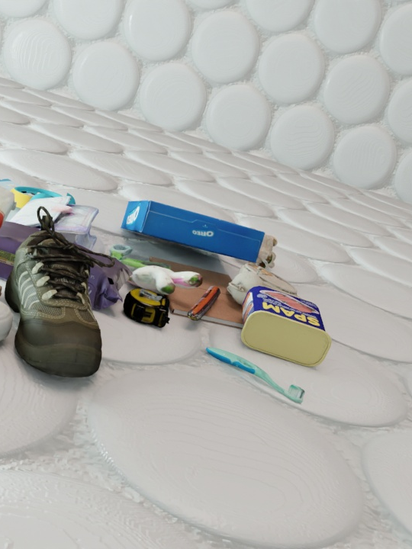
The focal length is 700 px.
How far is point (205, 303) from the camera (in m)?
0.98
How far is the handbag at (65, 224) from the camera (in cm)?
104.5
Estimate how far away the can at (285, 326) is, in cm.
95.9
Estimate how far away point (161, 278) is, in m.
0.97
